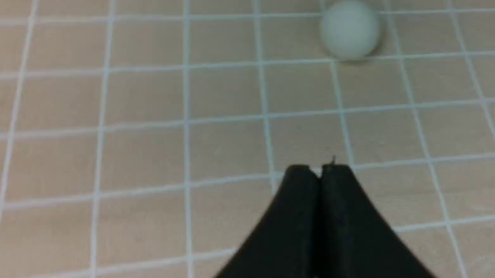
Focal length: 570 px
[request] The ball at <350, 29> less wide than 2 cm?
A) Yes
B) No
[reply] B
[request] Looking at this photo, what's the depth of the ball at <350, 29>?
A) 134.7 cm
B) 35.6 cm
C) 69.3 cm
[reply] B
